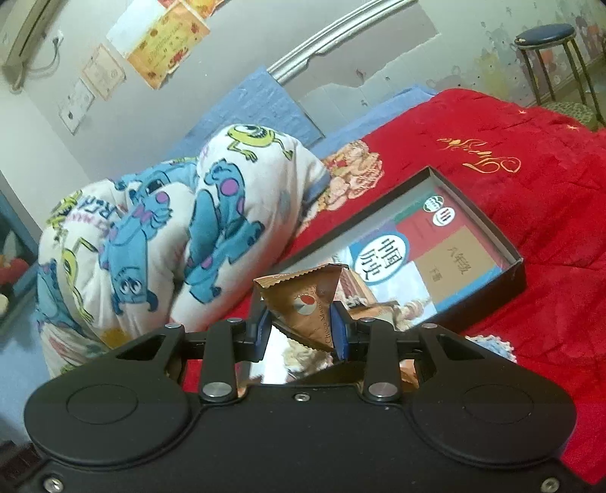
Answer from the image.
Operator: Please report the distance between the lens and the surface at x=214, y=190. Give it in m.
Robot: The depth is 0.504 meters.
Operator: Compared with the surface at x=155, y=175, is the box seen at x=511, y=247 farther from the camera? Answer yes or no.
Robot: no
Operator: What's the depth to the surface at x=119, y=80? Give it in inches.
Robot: 39.9 inches, roughly.
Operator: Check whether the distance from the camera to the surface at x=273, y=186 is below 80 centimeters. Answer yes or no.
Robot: yes
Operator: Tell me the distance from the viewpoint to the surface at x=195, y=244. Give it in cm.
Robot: Close to 52.1 centimeters.
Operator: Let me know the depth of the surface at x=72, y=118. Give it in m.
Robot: The camera is 1.091 meters from the surface at x=72, y=118.
